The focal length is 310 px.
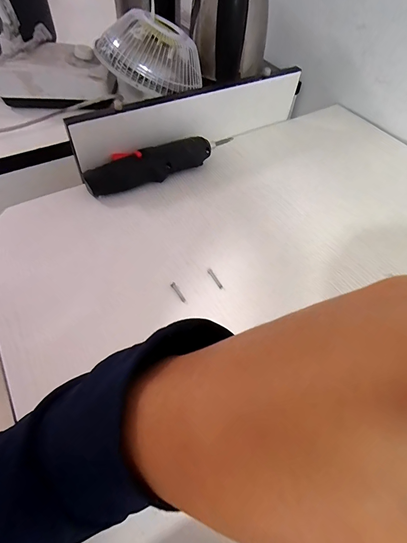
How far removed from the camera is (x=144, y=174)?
0.456 metres

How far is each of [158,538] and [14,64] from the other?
694 millimetres

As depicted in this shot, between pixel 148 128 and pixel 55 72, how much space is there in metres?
0.244

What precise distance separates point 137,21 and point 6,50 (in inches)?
8.96

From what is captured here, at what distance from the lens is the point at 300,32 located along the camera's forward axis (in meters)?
0.656

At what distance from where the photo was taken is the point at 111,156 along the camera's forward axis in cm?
44.9

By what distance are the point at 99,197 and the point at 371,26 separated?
56.6 cm

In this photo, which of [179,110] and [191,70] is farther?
[191,70]

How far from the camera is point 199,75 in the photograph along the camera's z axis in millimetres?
587

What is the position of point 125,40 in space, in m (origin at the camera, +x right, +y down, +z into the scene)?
(-0.126, -0.371, 0.500)

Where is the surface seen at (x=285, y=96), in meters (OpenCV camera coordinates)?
(0.145, -0.308, 0.549)

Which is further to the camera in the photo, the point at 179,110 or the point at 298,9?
the point at 298,9

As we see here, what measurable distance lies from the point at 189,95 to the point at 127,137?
0.109 metres

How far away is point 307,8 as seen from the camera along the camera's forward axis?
2.046 feet

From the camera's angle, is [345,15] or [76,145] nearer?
[76,145]

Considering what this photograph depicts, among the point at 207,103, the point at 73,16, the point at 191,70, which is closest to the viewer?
the point at 207,103

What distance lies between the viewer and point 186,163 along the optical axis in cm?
47.7

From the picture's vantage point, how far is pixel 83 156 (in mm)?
431

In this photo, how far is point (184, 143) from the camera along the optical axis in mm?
467

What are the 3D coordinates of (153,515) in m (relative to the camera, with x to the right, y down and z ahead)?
(-0.037, 0.180, 0.230)

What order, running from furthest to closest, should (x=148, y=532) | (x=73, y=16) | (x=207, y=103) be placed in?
(x=73, y=16)
(x=207, y=103)
(x=148, y=532)

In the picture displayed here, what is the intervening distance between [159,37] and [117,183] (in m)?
0.274

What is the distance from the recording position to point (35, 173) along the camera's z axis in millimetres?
536
